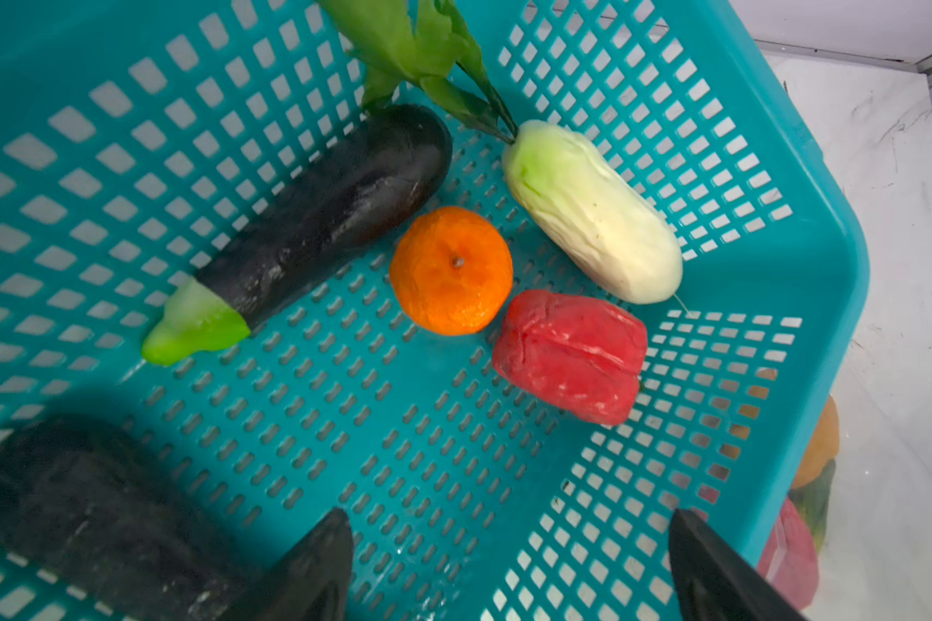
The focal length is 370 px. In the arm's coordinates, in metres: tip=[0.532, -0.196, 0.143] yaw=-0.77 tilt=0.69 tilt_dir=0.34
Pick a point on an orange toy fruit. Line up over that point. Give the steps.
Orange toy fruit: pixel (450, 265)
Where the gripper would land: (439, 452)
Error right in the image ≈ -0.004 m
Error up in the image ≈ 0.085 m
Image right, in the arm's axes = (cos(yaw), sin(yaw)) = (cos(-0.77), sin(-0.77)) = (0.718, -0.696)
Image up, in the arm's axes = (-sin(yaw), cos(yaw)) = (0.696, 0.718)
Move = error right × image right + error up × image up = -0.004 × (0.718, -0.696) + 0.085 × (0.696, 0.718) = (0.056, 0.064) m
Target = tip + move = (0.532, -0.196) + (0.056, 0.064) = (0.588, -0.132) m
Distance to move = √(0.056² + 0.064²) = 0.085 m
Lined up before the move (within 0.02 m)? 0.085 ≥ 0.02, so no
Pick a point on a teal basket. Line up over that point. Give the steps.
Teal basket: pixel (169, 107)
Where the gripper would land: (439, 452)
Error right in the image ≈ -0.094 m
Error up in the image ≈ 0.112 m
Image right, in the arm's axes = (cos(yaw), sin(yaw)) = (cos(-0.77), sin(-0.77)) = (0.718, -0.696)
Image up, in the arm's axes = (-sin(yaw), cos(yaw)) = (0.696, 0.718)
Move = error right × image right + error up × image up = -0.094 × (0.718, -0.696) + 0.112 × (0.696, 0.718) = (0.010, 0.146) m
Target = tip + move = (0.532, -0.196) + (0.010, 0.146) = (0.542, -0.050) m
Distance to move = √(0.010² + 0.146²) = 0.146 m
Lined up before the move (within 0.02 m)? 0.146 ≥ 0.02, so no
